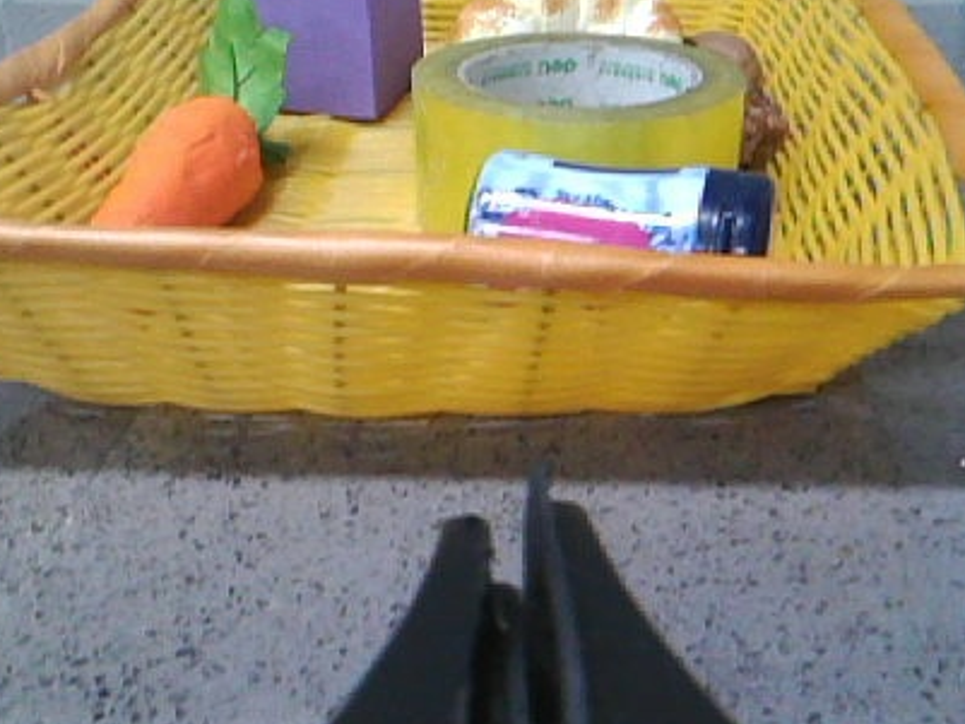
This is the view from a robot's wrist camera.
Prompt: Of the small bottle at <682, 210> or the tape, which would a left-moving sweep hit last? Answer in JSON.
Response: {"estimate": "the tape"}

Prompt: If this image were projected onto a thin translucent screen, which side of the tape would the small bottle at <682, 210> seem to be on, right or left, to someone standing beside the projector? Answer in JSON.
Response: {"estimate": "right"}

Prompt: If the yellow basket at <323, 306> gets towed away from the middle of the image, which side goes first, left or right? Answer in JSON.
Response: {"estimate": "left"}

